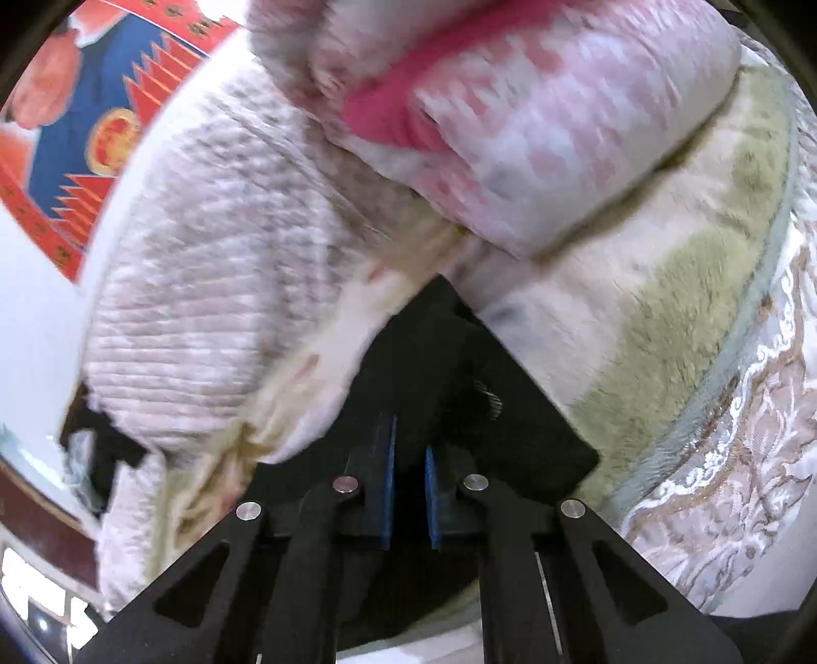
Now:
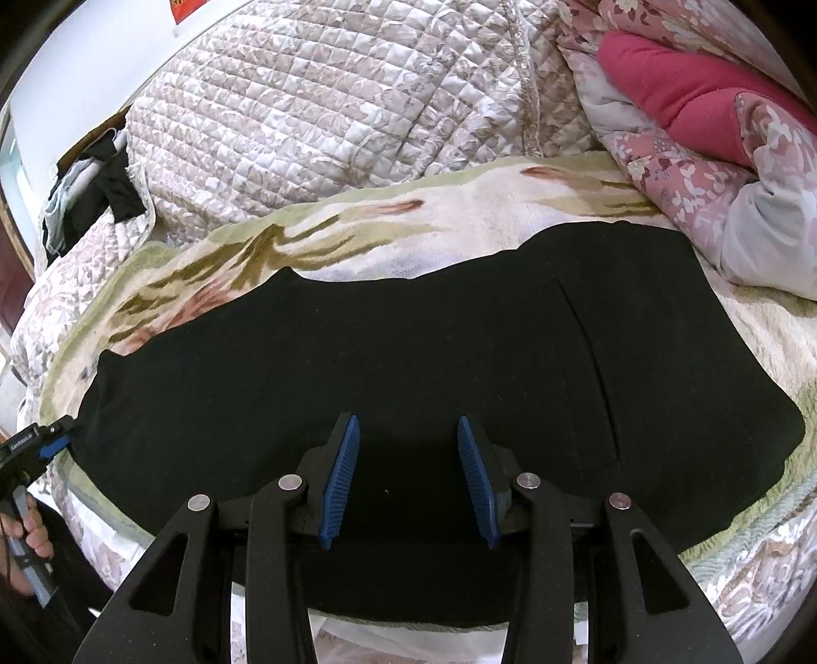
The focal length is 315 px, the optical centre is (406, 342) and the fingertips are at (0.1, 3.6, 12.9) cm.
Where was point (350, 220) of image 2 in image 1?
[284, 398]
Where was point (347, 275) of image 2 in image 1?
[293, 449]
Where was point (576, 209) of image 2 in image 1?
[401, 296]
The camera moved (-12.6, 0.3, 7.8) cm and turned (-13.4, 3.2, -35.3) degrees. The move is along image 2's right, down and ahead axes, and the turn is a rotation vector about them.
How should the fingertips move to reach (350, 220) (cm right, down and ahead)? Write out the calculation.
Match in image 1: (284, 398)
Lens distortion: too large to triangulate
Estimated depth ≈ 32.8 cm
Right of the camera ≈ -6.2 cm
Down from the camera ≈ -13.6 cm
From the fingertips = (right, down, depth) − fingertips = (-6.2, -13.6, 32.8) − (0.1, 3.6, 12.9) = (-6.3, -17.2, 19.9) cm
Between the fingers? no
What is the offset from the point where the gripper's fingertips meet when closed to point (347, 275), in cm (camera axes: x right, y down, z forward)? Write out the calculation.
Match in image 1: (293, 449)
Lens distortion: too large to triangulate
Estimated depth ≈ 26.4 cm
Right of the camera ≈ -5.1 cm
Down from the camera ≈ -5.8 cm
From the fingertips = (right, down, depth) − fingertips = (-5.1, -5.8, 26.4) − (0.1, 3.6, 12.9) = (-5.2, -9.4, 13.5) cm
Between the fingers? no
